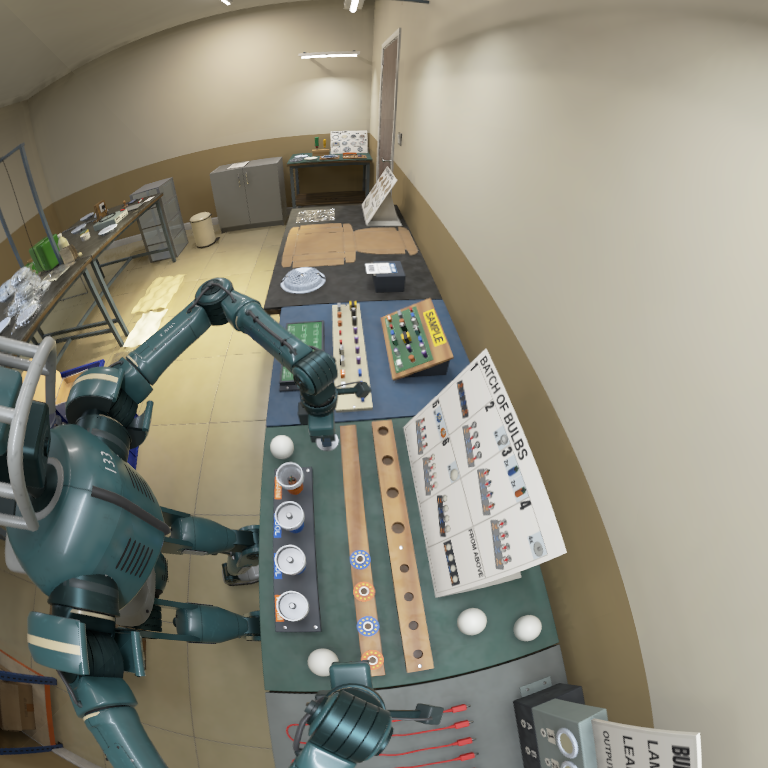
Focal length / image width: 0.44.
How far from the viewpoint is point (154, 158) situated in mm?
2855

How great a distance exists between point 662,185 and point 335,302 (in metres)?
1.06

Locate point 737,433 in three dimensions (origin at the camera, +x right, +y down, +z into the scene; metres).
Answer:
(0.386, 0.054, 0.220)

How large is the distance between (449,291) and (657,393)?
94.1 cm

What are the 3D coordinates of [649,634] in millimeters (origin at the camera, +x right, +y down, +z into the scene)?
(399, 377, 293)

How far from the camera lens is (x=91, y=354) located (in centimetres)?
211.8

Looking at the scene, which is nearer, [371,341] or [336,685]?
[336,685]

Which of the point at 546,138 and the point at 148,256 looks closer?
the point at 546,138

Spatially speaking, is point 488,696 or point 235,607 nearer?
point 488,696

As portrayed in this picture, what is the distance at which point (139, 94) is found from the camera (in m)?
2.15

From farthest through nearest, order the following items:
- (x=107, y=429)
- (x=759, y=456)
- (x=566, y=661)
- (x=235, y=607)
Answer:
(x=235, y=607)
(x=566, y=661)
(x=107, y=429)
(x=759, y=456)

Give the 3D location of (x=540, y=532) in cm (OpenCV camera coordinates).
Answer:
(23.9, 22.7, 44.3)

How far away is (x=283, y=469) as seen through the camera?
0.69 metres

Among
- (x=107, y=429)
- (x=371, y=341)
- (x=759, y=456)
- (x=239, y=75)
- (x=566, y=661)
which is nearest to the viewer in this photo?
(x=759, y=456)

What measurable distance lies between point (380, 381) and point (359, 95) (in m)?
3.77

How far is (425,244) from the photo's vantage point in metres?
1.47

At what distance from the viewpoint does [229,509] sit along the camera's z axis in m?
1.46

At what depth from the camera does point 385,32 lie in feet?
5.57

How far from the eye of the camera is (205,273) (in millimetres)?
2888

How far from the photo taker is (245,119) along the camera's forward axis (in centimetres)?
282.5

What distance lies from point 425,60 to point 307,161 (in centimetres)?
228.4

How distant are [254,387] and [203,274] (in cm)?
172.8

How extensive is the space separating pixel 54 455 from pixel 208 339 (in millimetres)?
2141
